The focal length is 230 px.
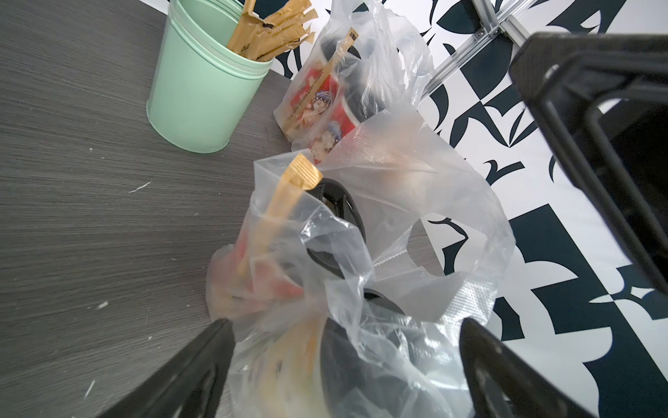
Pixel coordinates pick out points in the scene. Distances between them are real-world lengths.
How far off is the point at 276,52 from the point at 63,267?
26.3cm

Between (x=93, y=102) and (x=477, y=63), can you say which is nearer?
(x=93, y=102)

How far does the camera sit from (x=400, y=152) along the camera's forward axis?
0.183 metres

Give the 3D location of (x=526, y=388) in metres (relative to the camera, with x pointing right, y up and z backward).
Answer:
(0.048, -0.046, -0.061)

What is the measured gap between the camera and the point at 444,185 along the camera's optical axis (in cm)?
18.3

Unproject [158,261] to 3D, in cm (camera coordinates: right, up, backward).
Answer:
(-18.7, -5.7, -24.0)

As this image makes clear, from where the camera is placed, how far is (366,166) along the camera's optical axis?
18.9 cm

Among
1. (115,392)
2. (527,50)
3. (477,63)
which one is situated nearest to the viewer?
(527,50)

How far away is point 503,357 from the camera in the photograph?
0.069 metres

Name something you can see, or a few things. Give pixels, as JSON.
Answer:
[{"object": "bag", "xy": [379, 253]}]

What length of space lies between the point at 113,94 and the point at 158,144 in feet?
0.240

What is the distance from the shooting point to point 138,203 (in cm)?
25.0

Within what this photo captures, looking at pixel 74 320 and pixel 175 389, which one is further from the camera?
pixel 74 320

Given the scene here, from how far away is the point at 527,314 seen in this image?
1.976 ft

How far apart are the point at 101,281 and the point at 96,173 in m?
0.106

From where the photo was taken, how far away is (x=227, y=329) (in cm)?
9.1

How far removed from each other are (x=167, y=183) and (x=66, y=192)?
0.260 feet

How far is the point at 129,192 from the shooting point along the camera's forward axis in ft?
0.820
